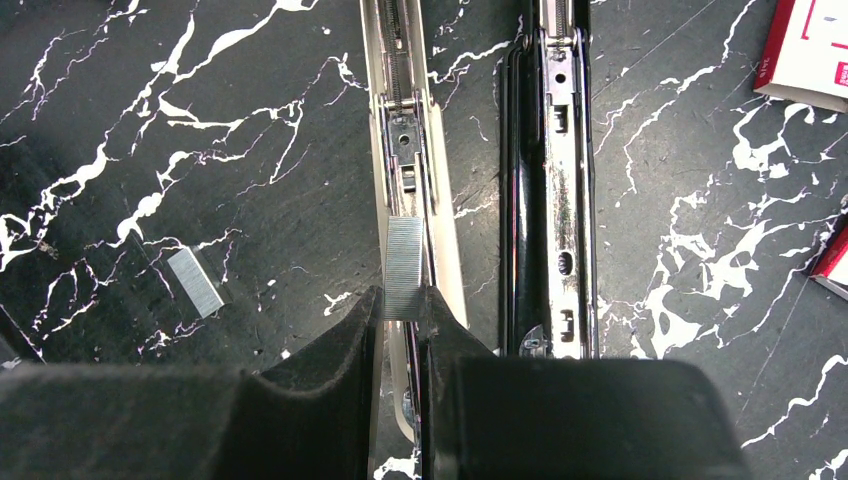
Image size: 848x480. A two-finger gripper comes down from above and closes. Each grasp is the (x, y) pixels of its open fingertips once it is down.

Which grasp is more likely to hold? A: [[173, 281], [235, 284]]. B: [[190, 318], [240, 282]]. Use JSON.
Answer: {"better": "B", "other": "slips"}

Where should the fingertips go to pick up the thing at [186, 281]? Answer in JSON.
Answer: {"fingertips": [[174, 301], [232, 261]]}

